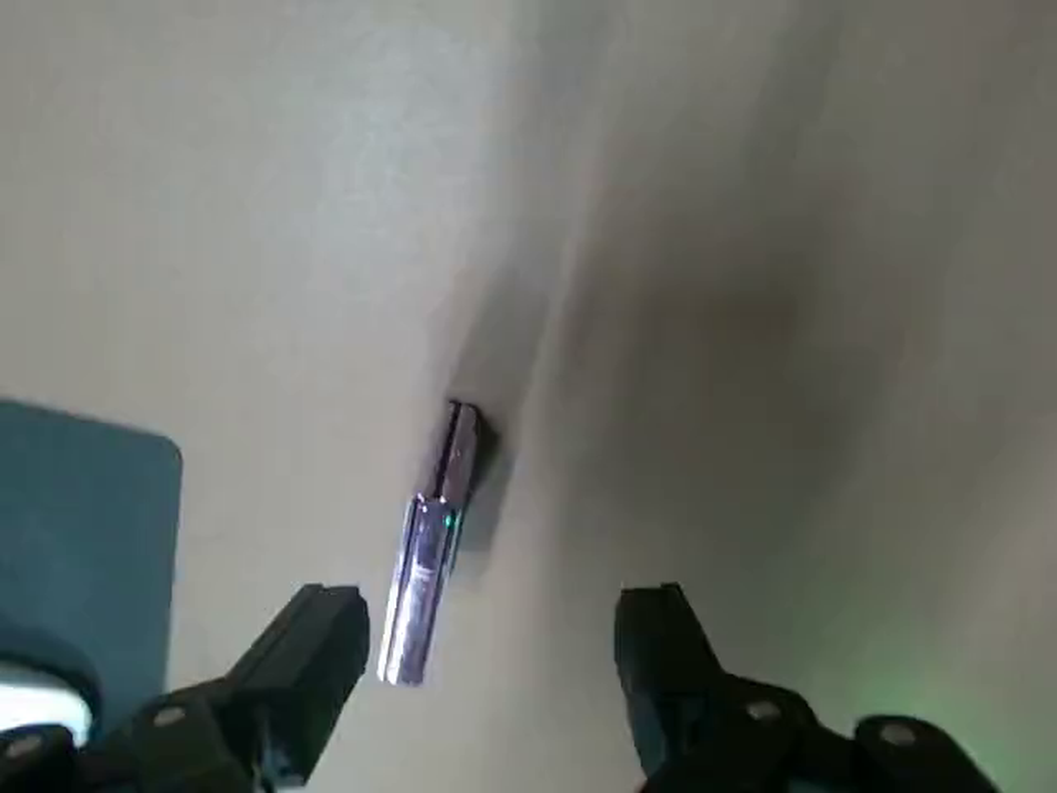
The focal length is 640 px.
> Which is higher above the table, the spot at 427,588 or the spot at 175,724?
the spot at 175,724
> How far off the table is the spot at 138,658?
0.000 meters
